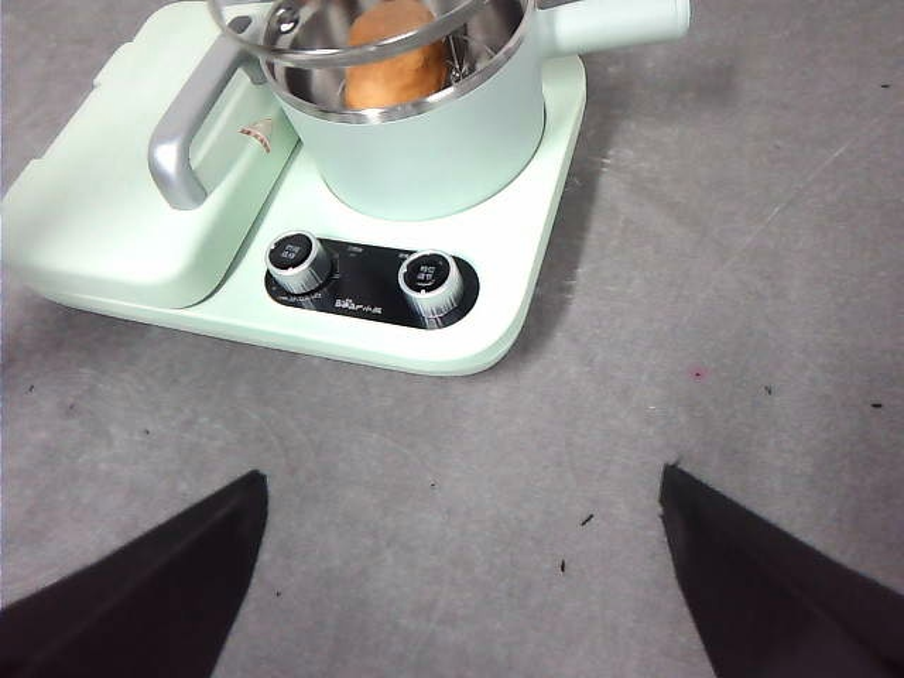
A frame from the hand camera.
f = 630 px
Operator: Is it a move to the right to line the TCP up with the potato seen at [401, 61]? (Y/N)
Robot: N
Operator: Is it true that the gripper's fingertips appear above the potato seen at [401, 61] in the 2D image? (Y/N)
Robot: N
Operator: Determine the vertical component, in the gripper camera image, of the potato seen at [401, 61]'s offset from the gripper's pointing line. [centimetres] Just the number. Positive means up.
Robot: 8.6
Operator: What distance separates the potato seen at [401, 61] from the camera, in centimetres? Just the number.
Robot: 34.1
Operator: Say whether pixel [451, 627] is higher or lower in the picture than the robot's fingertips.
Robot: lower
